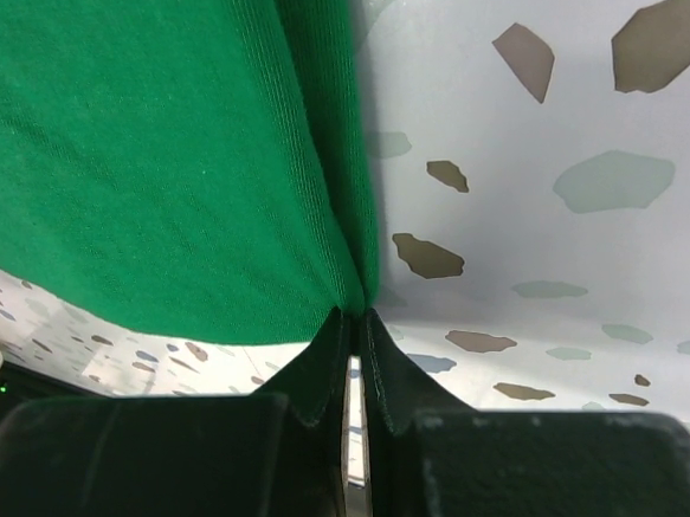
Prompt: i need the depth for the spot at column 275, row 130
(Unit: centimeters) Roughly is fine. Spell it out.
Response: nine centimetres

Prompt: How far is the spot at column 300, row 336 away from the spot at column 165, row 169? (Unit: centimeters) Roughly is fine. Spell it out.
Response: seven centimetres

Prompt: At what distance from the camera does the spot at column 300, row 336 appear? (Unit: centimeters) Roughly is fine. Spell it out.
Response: sixteen centimetres

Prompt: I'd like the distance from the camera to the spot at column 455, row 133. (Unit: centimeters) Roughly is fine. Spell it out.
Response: nine centimetres

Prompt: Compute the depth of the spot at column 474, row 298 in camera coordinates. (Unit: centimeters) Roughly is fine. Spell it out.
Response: thirteen centimetres

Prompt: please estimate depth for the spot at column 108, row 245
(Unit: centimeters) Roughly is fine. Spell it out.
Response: sixteen centimetres

